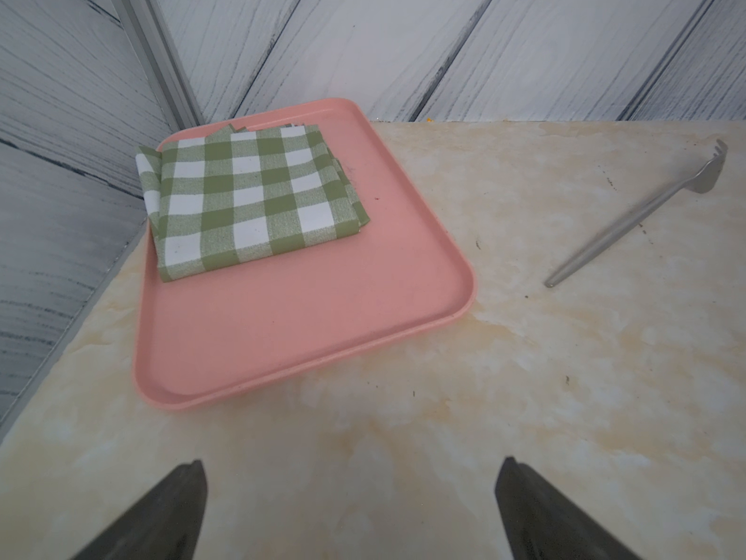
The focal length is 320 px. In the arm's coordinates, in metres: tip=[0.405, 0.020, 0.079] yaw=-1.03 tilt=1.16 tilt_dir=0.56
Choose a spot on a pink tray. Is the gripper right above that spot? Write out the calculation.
Pink tray: pixel (238, 326)
Where the gripper would land: (346, 504)
Error right in the image ≈ -0.067 m
Error up in the image ≈ 0.092 m
Image right, in the arm's axes = (cos(yaw), sin(yaw)) = (cos(-1.03), sin(-1.03)) = (0.515, -0.857)
Image up, in the arm's axes = (-sin(yaw), cos(yaw)) = (0.857, 0.515)
Move = error right × image right + error up × image up = -0.067 × (0.515, -0.857) + 0.092 × (0.857, 0.515) = (0.044, 0.105) m
Target = tip + move = (0.405, 0.020) + (0.044, 0.105) = (0.449, 0.125) m
Length of the move = √(0.044² + 0.105²) = 0.114 m
Lined up (within 0.02 m)? 0.114 ≥ 0.02, so no
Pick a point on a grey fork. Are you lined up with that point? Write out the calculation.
Grey fork: pixel (704, 180)
Where the gripper would land: (346, 504)
Error right in the image ≈ 0.297 m
Error up in the image ≈ 0.205 m
Image right, in the arm's axes = (cos(yaw), sin(yaw)) = (cos(-1.03), sin(-1.03)) = (0.515, -0.857)
Image up, in the arm's axes = (-sin(yaw), cos(yaw)) = (0.857, 0.515)
Move = error right × image right + error up × image up = 0.297 × (0.515, -0.857) + 0.205 × (0.857, 0.515) = (0.329, -0.149) m
Target = tip + move = (0.405, 0.020) + (0.329, -0.149) = (0.734, -0.129) m
Length of the move = √(0.329² + (-0.149)²) = 0.361 m
Lined up (within 0.02 m)? 0.361 ≥ 0.02, so no
